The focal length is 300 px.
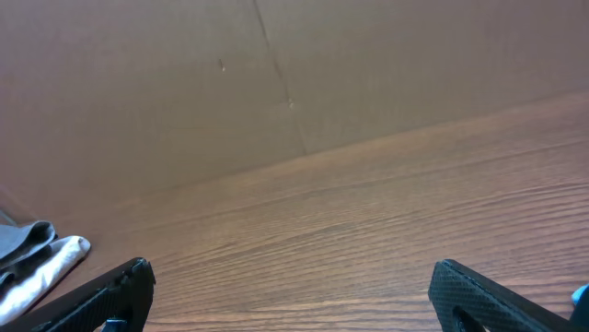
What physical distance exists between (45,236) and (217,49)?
44.9 cm

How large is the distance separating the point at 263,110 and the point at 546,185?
45.9 centimetres

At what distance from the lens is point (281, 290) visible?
13.25 inches

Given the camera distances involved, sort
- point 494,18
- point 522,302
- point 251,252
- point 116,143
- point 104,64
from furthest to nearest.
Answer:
1. point 116,143
2. point 104,64
3. point 494,18
4. point 251,252
5. point 522,302

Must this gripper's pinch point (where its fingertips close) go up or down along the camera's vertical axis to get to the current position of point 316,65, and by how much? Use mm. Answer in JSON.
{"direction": "up", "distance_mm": 218}

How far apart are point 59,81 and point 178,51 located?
28.3cm

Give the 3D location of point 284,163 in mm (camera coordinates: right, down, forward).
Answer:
(-15, -2, 648)

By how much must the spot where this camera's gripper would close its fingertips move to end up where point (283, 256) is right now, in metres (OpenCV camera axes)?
(-0.010, 0.084, 0.290)

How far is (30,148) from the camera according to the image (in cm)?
72.0

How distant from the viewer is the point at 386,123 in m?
0.586

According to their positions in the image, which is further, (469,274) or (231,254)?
(231,254)

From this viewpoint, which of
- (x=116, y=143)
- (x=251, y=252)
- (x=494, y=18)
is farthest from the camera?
(x=116, y=143)

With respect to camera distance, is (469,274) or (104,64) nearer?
(469,274)

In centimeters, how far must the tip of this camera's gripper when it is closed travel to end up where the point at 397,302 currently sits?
23.0

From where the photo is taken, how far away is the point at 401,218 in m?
0.380

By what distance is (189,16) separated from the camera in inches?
21.03

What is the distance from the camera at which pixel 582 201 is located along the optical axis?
31.3cm

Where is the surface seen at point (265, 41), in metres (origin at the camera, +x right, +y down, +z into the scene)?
(-0.048, -0.224, 0.541)

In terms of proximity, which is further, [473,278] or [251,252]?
[251,252]

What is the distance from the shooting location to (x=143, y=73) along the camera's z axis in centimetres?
59.5

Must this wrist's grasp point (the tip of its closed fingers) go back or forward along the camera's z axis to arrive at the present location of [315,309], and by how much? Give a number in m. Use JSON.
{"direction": "forward", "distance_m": 0.207}

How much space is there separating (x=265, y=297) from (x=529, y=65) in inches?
22.43

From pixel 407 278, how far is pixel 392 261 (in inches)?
1.06

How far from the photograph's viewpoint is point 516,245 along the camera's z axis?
0.956 feet

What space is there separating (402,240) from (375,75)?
32.2 centimetres

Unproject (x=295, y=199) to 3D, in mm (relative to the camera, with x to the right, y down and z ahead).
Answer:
(7, 58, 502)

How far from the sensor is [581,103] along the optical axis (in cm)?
48.0
